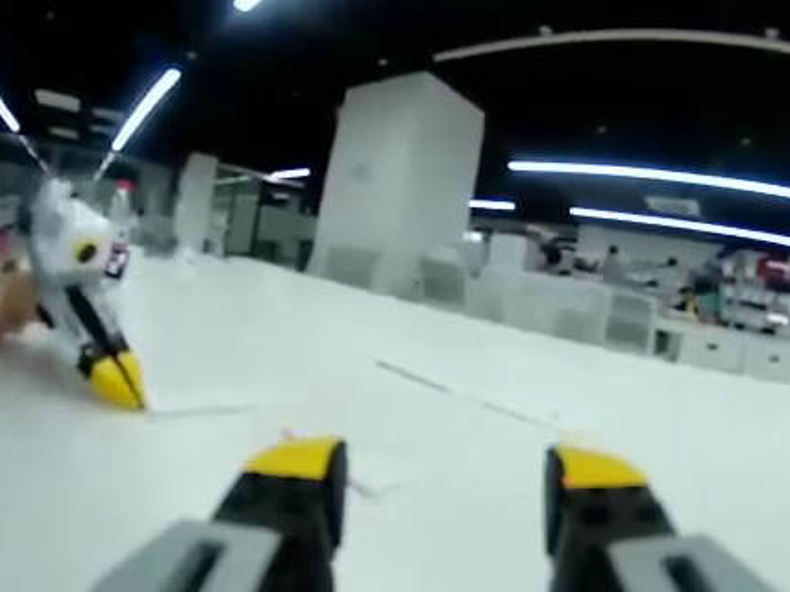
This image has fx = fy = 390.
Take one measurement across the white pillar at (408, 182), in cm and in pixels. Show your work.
Real span ≈ 138.1 cm
Edges: (328, 168), (470, 194)
Span in pixels = √((470 - 328)² + (194 - 168)²) = 144 px
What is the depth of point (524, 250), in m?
2.798
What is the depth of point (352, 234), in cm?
328.7
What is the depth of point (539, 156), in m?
4.499
